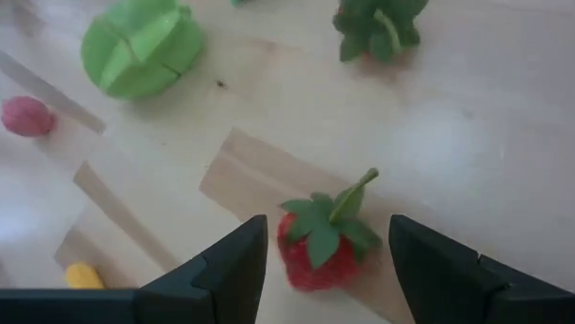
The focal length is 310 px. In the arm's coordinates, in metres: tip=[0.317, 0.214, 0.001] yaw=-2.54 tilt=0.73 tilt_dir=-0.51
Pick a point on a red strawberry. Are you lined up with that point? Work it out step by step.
Red strawberry: at (323, 250)
Spot straight below the gripper: (330, 226)
Error right in the picture ≈ 0.002 m
Error up in the picture ≈ -0.009 m
Picture right, in the arm's axes = (cos(yaw), sin(yaw)) = (cos(-2.54), sin(-2.54)) = (-0.824, -0.566)
Picture up, in the arm's axes = (-sin(yaw), cos(yaw)) = (0.566, -0.824)
Move = error right * picture right + error up * picture up = 0.002 * (-0.824, -0.566) + (-0.009) * (0.566, -0.824) = (-0.007, 0.006) m
New position = tip + move = (0.317, 0.214) + (-0.007, 0.006) = (0.310, 0.220) m
Length of the move = sqrt((-0.007)^2 + 0.006^2) = 0.009 m
Lined up (within 0.02 m)? 0.009 < 0.02, so yes
